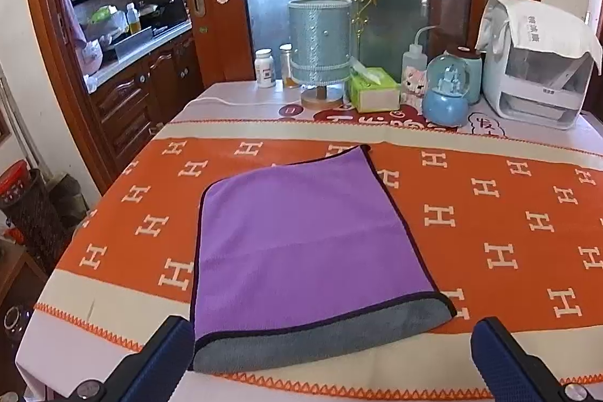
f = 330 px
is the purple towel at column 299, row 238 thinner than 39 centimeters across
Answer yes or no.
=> Yes
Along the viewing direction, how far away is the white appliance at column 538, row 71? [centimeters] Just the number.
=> 59.4
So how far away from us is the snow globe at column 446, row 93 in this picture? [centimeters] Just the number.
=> 61.7
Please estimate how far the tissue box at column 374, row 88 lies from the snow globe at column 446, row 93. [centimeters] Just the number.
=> 15.7
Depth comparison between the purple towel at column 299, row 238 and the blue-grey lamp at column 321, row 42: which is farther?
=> blue-grey lamp
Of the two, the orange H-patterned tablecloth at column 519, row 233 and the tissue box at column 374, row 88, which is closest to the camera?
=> orange H-patterned tablecloth
